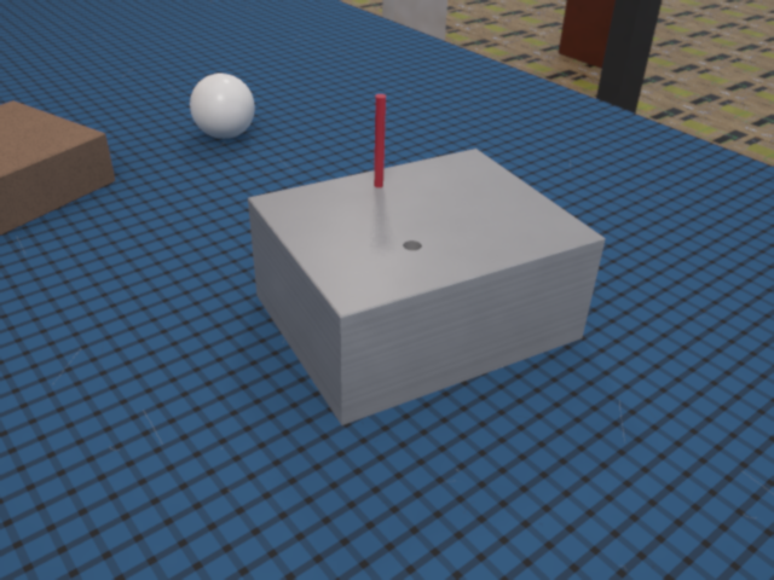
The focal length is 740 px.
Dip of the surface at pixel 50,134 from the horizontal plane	0 degrees
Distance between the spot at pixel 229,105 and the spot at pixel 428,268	23.7 centimeters
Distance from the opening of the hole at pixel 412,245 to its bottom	0.4 centimeters
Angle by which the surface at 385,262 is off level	0 degrees
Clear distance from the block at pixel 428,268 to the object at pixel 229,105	15.5 centimeters
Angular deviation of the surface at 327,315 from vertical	0 degrees
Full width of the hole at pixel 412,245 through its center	0.7 centimeters
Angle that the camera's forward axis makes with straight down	54 degrees
